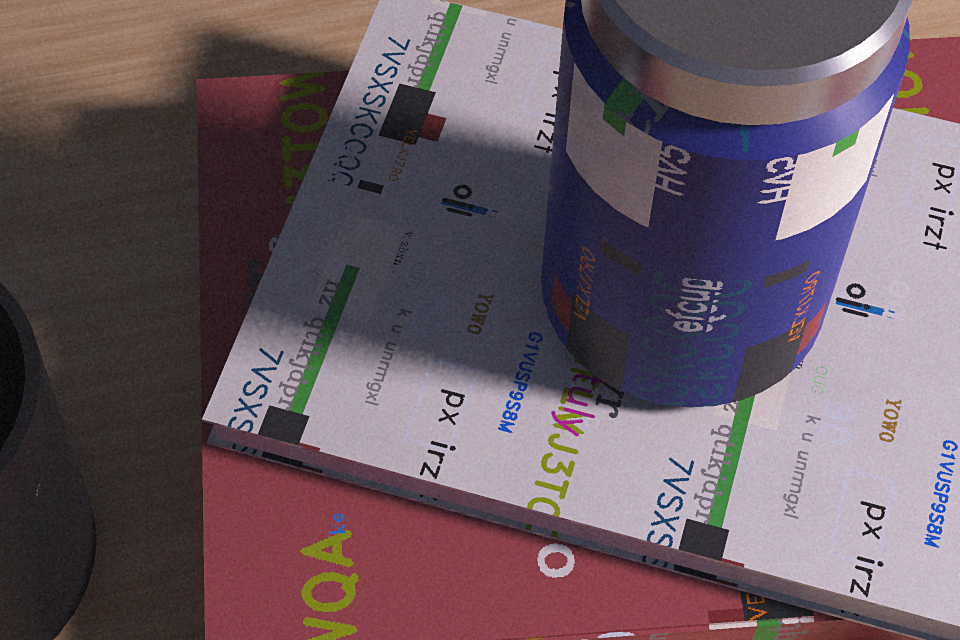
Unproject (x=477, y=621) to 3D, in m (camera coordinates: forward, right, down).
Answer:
(0.420, -0.001, 0.065)

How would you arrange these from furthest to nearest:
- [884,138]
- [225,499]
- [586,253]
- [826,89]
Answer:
1. [884,138]
2. [225,499]
3. [586,253]
4. [826,89]

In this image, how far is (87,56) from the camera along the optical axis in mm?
532

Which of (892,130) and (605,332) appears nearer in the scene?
(605,332)

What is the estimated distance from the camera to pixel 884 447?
0.432 meters

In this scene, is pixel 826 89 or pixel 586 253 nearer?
pixel 826 89

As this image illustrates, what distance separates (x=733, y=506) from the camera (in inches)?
16.67

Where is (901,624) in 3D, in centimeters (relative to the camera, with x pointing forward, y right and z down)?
(42.0, 9.1, 6.6)

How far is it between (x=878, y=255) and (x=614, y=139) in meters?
0.120

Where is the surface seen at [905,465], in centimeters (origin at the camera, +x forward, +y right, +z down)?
(42.9, 9.4, 3.2)

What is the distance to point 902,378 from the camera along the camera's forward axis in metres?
0.441

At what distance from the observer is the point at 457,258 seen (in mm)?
456

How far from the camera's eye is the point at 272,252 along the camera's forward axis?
1.541ft

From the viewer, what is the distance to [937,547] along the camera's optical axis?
0.419 metres

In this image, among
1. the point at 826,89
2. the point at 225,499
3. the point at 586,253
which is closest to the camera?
the point at 826,89

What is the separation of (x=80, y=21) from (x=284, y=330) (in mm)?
143

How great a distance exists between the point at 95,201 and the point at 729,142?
21.3 cm

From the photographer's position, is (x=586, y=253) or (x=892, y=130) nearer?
(x=586, y=253)

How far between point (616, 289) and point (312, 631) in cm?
9.9

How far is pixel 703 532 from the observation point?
1.378 feet

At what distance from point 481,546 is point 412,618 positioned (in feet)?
0.075

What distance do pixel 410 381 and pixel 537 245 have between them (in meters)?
0.047

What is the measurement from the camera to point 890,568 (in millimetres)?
416
